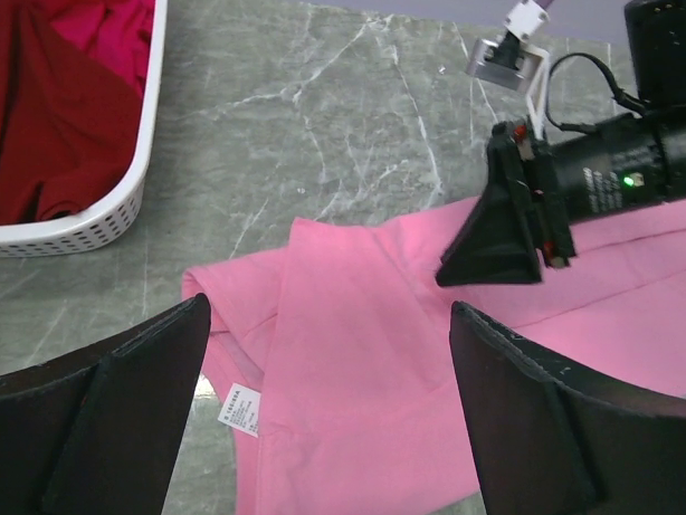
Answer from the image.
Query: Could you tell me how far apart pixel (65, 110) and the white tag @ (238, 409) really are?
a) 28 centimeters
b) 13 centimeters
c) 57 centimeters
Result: a
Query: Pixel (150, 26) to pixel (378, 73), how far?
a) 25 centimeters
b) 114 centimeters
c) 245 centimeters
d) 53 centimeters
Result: a
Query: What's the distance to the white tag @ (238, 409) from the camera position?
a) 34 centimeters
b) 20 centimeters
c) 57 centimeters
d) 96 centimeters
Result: a
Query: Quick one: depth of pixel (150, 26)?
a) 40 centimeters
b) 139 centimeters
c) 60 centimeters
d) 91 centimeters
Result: a
